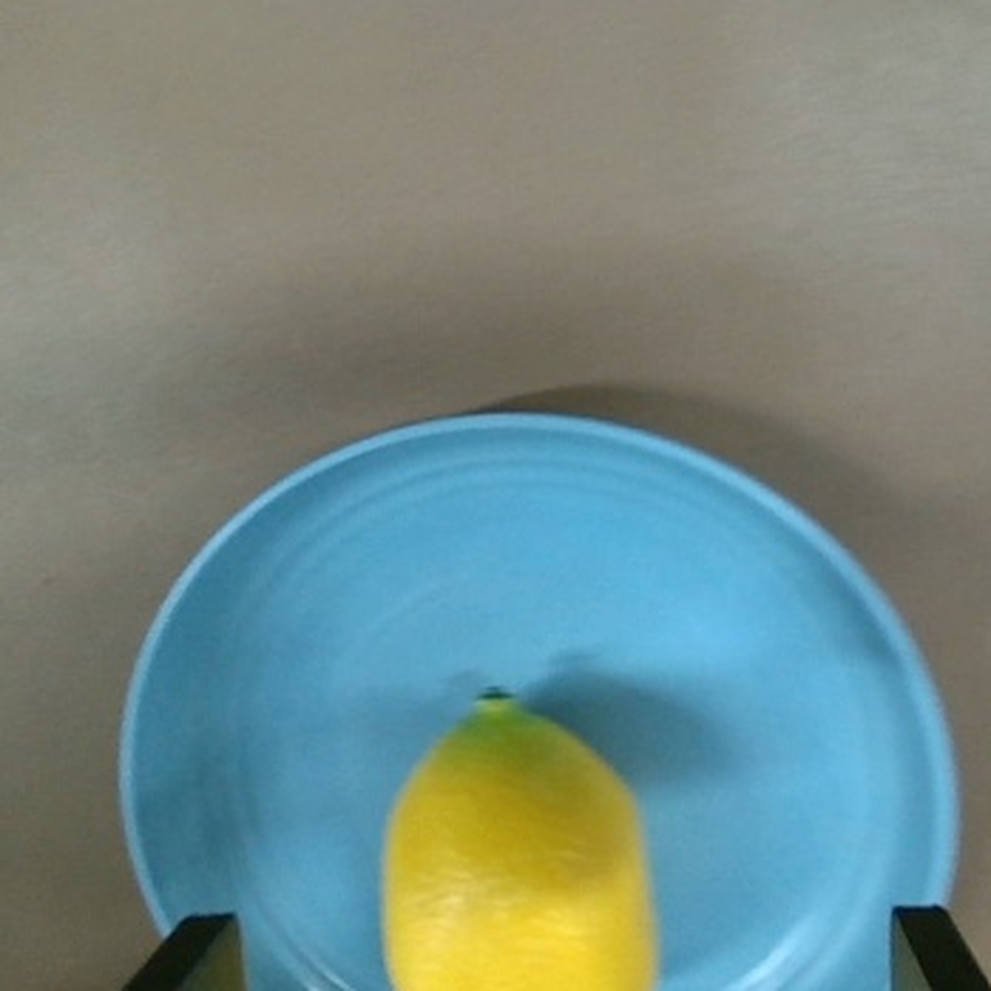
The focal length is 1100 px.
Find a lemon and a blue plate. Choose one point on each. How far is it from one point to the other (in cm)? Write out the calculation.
Lemon: at (518, 910), depth ≈ 22.1 cm
Blue plate: at (594, 569), depth ≈ 26.3 cm
Gap in the image plane ≈ 6.8 cm
Depth gap = 26.3 − 22.1 = 4.2 cm
Total distance = √(gap in the image plane² + depth gap²) = √(6.8² + 4.2²) = 8.0 cm
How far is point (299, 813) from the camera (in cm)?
28.2
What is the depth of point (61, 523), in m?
0.278
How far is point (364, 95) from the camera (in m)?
0.247
